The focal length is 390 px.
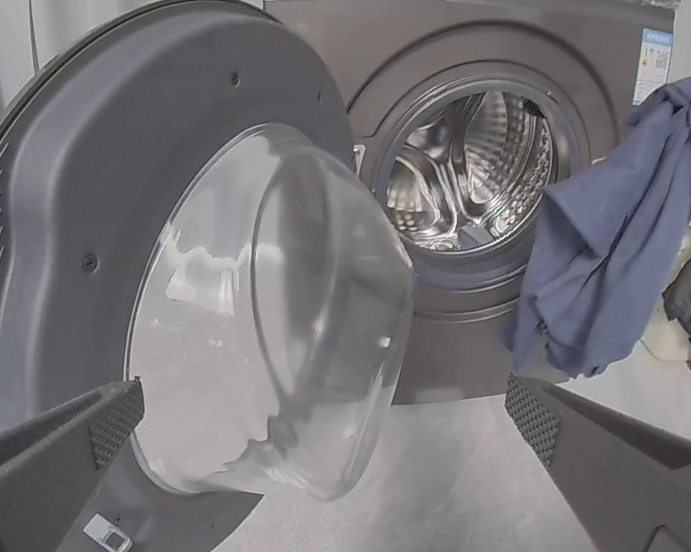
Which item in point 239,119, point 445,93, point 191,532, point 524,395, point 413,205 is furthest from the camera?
point 413,205

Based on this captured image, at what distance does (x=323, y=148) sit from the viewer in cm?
33.2

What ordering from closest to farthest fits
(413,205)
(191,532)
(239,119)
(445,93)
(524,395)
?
(524,395) → (239,119) → (191,532) → (445,93) → (413,205)

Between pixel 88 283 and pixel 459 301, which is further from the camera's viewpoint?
pixel 459 301

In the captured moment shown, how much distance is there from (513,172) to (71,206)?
1.987 ft

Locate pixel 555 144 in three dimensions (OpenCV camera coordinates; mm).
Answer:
(303, -174, 491)

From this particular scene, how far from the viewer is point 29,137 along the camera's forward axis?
11.1 centimetres

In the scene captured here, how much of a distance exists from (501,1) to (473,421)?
71.9 cm

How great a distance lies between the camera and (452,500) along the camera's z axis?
62.0cm

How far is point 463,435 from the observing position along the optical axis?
0.72 m

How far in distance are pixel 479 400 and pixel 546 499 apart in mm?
238

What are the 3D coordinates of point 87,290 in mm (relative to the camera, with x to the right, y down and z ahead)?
(-104, 10, 139)

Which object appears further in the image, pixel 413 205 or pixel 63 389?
pixel 413 205

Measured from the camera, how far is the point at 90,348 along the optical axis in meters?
0.15

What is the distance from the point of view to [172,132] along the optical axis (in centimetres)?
15.6

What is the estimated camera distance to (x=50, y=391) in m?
0.13

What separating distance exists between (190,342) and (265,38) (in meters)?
0.18

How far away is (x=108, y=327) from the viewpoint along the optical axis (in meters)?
0.15

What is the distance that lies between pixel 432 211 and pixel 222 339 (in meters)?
0.48

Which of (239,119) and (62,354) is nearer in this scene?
(62,354)

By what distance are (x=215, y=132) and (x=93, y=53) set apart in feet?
0.24

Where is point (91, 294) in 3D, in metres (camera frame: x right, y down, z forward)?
(-0.104, 0.012, 0.141)

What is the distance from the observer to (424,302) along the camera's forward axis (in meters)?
0.62
